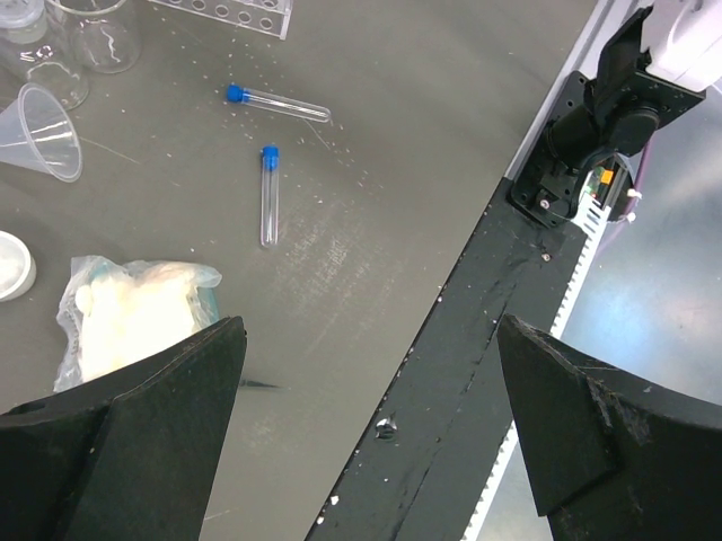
the funnel at (x=45, y=130) camera range = 29.1 centimetres.
distance from the funnel at (x=45, y=130) to the spot at pixel (x=663, y=99) = 45.0 centimetres.
camera proximity the spot at pixel (x=425, y=433) vs the spot at pixel (x=650, y=365) = The spot at pixel (x=425, y=433).
the spot at pixel (x=517, y=364) depth from viewpoint = 13.0 centimetres.
Distance (the spot at pixel (x=483, y=63), the spot at pixel (x=598, y=445)) = 47.0 centimetres.
line length the spot at pixel (x=650, y=365) to the spot at pixel (x=425, y=433) = 26.8 centimetres.
the spot at pixel (x=663, y=99) z-depth = 33.9 centimetres.
